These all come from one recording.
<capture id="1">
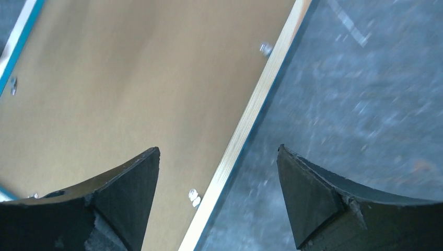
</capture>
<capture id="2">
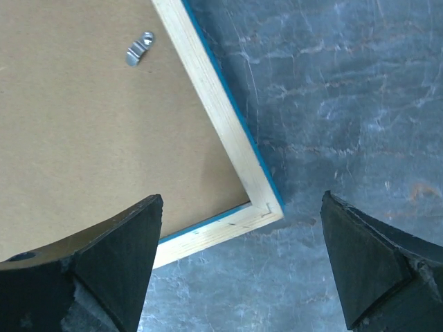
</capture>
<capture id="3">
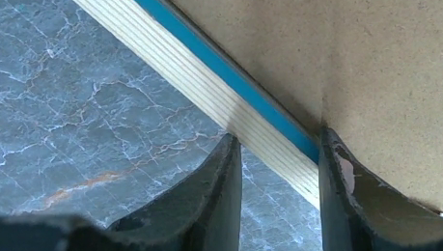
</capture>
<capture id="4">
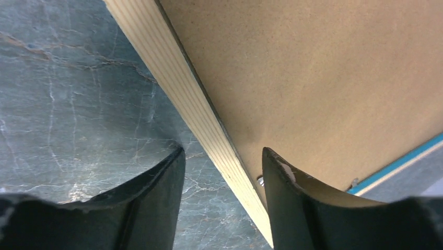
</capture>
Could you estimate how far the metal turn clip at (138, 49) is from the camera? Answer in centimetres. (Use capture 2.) 18.6
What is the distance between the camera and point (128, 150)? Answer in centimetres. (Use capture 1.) 27.1
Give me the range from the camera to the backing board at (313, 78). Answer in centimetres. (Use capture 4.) 14.5
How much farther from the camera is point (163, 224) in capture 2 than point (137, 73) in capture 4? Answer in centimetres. 10.5
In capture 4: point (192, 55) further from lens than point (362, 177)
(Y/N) N
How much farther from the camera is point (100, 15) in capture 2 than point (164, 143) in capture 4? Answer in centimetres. 4.6
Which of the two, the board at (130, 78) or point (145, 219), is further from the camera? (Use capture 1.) board at (130, 78)
